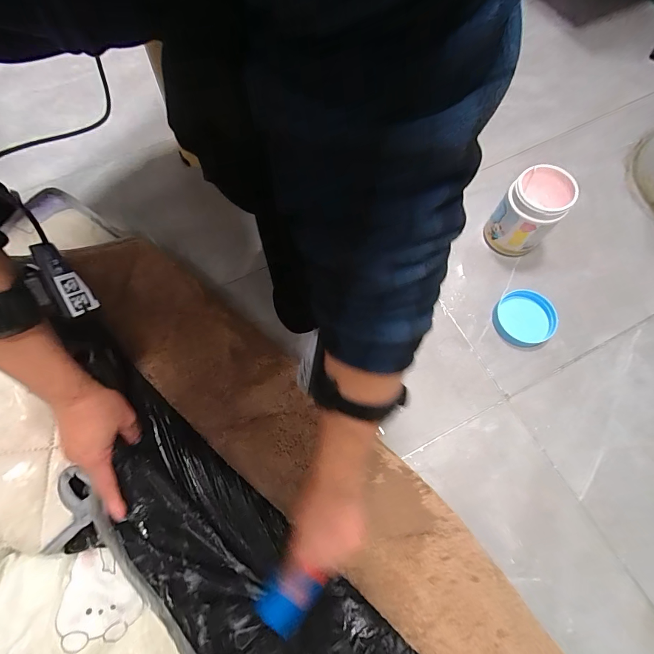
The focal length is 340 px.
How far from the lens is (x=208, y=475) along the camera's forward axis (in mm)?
425

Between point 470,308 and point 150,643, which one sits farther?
point 470,308

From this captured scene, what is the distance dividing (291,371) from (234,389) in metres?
0.084

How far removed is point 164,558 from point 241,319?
319mm

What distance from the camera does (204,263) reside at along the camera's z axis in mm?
626

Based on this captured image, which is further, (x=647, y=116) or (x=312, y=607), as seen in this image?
(x=647, y=116)

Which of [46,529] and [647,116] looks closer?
[46,529]

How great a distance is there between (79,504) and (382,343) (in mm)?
420

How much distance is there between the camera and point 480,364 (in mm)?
553

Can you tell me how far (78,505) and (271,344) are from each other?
1.007 ft

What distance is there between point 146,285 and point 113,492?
0.922 ft

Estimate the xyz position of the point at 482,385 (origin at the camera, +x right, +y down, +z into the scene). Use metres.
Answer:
(0.250, 0.095, 0.539)

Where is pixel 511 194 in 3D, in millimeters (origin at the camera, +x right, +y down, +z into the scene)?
(288, -206, 524)

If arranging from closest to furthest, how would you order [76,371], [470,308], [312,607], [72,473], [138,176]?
[76,371] → [312,607] → [72,473] → [470,308] → [138,176]

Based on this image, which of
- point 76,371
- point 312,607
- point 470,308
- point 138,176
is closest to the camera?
point 76,371

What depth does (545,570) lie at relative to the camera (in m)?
0.455

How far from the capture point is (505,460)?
0.505 meters

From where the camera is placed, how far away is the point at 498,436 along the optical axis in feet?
1.694

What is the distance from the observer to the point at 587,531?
0.465 metres

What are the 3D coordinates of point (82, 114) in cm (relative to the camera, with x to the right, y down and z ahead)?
(-57.7, -50.2, 79.1)

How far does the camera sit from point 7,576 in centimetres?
39.8

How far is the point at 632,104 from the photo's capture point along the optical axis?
688 mm

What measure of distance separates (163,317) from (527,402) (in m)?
0.566
